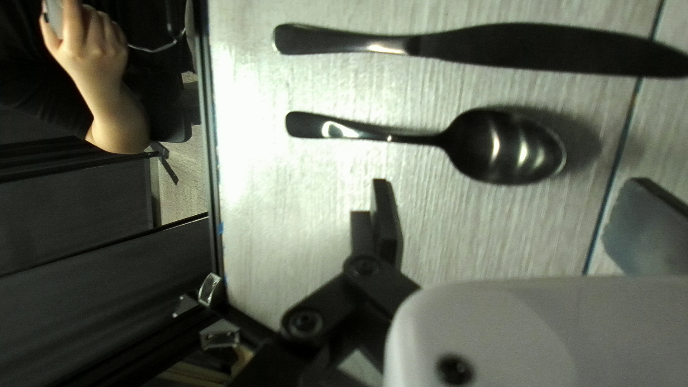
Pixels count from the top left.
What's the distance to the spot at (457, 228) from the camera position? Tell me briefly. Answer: It's 23.2 centimetres away.
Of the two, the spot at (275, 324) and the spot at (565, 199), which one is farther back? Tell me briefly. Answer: My answer is the spot at (275, 324).
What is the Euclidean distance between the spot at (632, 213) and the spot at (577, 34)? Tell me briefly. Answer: About 8.7 centimetres, straight-line.
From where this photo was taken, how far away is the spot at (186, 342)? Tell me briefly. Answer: 37.7 centimetres, roughly.
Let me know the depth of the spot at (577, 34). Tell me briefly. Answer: Roughly 17.3 centimetres.
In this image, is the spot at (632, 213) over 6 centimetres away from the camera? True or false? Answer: true
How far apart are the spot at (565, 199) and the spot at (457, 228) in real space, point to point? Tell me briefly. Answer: Roughly 6.0 centimetres in a straight line.
